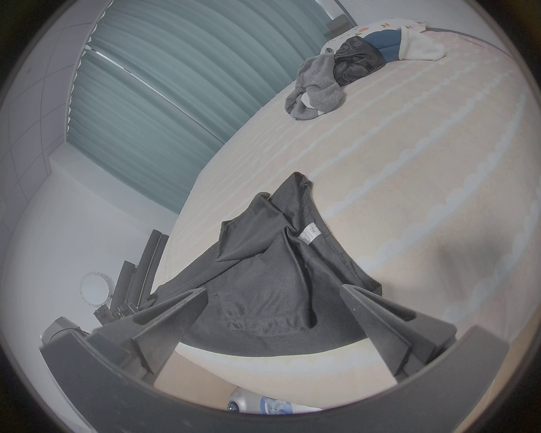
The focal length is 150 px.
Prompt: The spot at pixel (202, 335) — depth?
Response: Approx. 201 millimetres.

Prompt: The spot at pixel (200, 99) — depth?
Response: Approx. 1136 millimetres.

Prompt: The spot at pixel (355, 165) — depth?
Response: Approx. 175 millimetres.

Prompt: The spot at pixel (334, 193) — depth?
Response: Approx. 180 millimetres.

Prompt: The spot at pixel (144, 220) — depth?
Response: Approx. 1866 millimetres.

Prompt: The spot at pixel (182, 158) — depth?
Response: Approx. 1642 millimetres.

